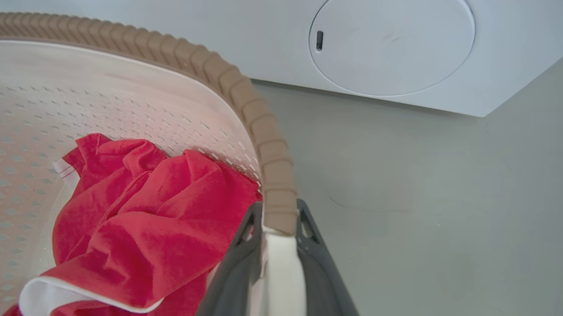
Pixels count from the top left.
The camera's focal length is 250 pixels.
The camera sees pixel (59, 113) at a depth of 0.191 m.
Relative to the camera, pixel (43, 128) sits at a depth of 0.200 m.
The Euclidean distance from pixel (98, 169) to pixel (143, 161) measures 0.047 m.
Measured from the camera, pixel (143, 161) is 0.188 m away.
The camera is separated from pixel (98, 169) by 0.198 m.
